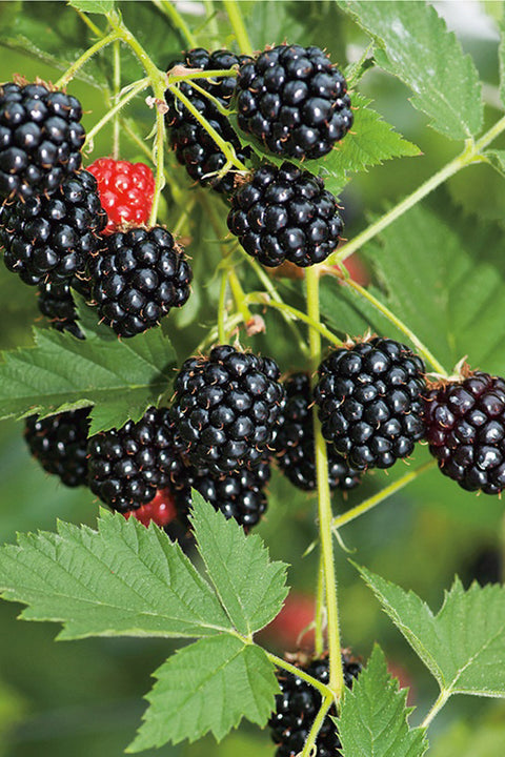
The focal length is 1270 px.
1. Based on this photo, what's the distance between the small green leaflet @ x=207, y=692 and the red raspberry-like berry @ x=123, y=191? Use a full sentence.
The distance from the small green leaflet @ x=207, y=692 to the red raspberry-like berry @ x=123, y=191 is 105 millimetres.
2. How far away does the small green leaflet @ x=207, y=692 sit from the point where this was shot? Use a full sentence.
The distance between the camera and the small green leaflet @ x=207, y=692 comes out to 233 millimetres.
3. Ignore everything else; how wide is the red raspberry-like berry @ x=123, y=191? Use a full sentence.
The breadth of the red raspberry-like berry @ x=123, y=191 is about 15 millimetres.
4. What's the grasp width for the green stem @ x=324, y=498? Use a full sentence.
To grasp the green stem @ x=324, y=498, the gripper must open about 3 millimetres.
